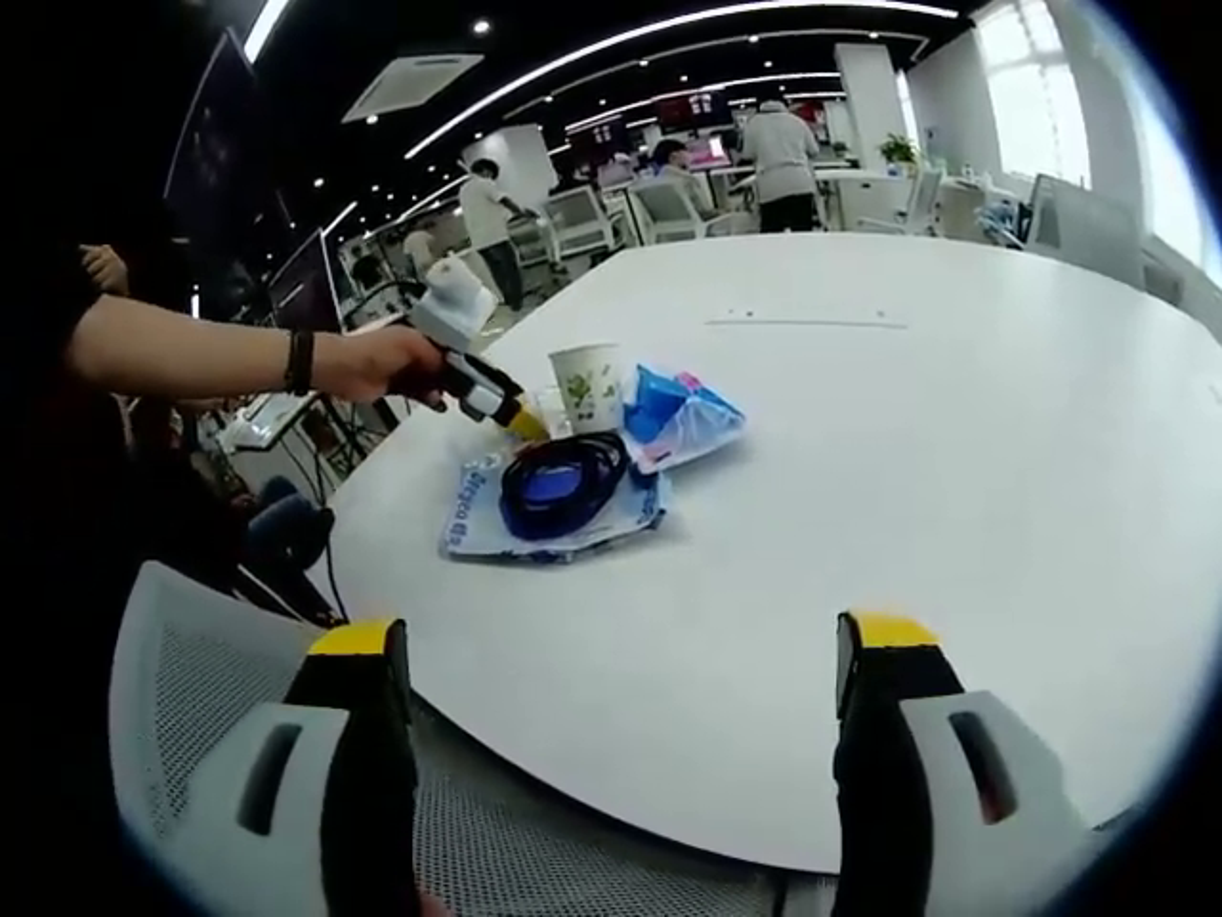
### width of the paper cup @ [587, 371] (m)? Reply in plain English.
Roughly 0.054 m.

### What's the camera's distance to the paper cup @ [587, 371] (m)? Reply in plain English.
Depth: 0.354 m.

### Actual length of the paper cup @ [587, 371], please. Use m. Reply in plain English.
I'd put the paper cup @ [587, 371] at 0.078 m.

